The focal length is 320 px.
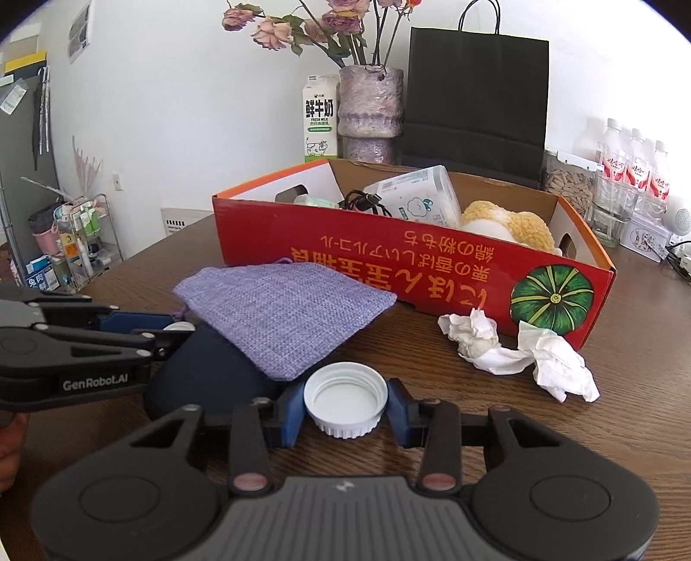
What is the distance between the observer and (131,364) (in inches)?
4.59

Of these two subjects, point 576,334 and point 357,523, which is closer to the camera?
point 357,523

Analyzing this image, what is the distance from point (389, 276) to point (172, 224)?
3.892 ft

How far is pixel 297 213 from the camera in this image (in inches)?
9.04

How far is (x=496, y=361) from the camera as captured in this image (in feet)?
0.55

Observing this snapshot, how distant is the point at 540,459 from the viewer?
5.6 centimetres

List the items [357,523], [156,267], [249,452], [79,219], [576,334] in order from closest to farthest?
[357,523], [249,452], [576,334], [156,267], [79,219]

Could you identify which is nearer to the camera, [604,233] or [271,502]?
[271,502]

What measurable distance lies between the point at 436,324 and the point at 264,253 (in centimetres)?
15.4

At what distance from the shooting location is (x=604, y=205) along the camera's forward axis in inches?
15.18

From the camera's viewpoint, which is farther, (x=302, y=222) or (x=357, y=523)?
(x=302, y=222)

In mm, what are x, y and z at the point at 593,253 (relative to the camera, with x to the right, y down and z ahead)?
(188, -45, 188)

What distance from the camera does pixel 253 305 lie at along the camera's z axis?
7.33 inches

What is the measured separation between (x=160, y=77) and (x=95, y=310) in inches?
44.84

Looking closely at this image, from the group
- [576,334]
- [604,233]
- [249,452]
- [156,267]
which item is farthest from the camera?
[604,233]

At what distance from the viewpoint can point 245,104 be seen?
72.3 centimetres

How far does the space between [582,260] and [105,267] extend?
1938mm

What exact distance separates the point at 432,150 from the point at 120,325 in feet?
1.78

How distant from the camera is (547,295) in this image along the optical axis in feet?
0.59

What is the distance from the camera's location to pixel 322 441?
149 mm

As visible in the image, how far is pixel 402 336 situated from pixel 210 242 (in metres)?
0.27

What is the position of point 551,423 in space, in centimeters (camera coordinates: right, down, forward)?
(11.8, 6.4, 14.9)

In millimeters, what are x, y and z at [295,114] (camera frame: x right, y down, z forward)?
(-127, -494, 689)
